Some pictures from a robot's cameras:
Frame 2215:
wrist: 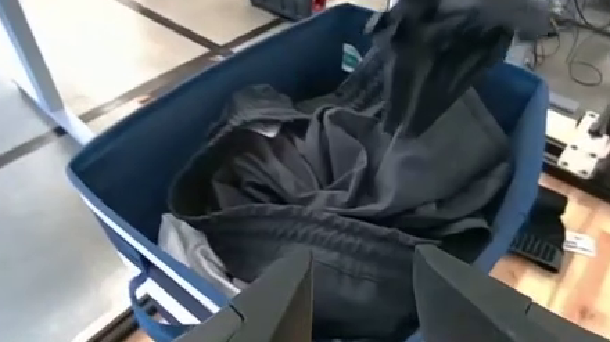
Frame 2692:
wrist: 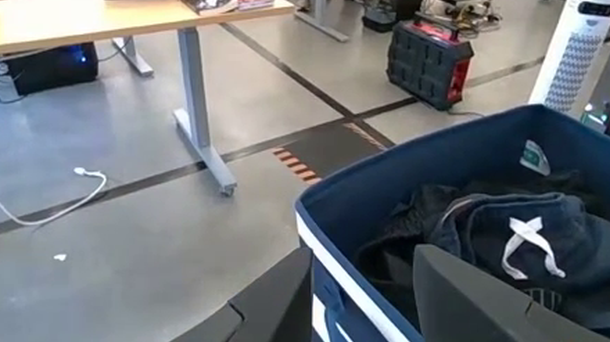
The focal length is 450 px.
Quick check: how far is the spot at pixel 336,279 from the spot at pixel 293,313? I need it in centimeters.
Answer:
25.5 cm
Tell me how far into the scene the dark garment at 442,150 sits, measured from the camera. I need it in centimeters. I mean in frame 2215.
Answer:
35.4 cm
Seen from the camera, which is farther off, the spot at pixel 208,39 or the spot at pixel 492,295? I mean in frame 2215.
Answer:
the spot at pixel 208,39
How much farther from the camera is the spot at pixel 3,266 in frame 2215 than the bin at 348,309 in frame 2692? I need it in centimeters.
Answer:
115.4 cm
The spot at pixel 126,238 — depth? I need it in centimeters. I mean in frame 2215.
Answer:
30.6 cm
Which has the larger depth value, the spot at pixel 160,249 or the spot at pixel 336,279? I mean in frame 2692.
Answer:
the spot at pixel 160,249
